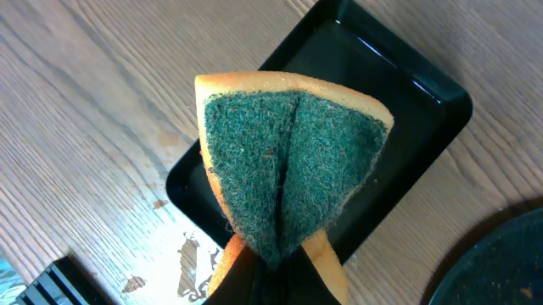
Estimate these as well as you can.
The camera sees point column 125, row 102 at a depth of 0.323 metres.
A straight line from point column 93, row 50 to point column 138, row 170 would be 0.157 metres long.
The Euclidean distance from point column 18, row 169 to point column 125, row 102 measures 0.155 metres.
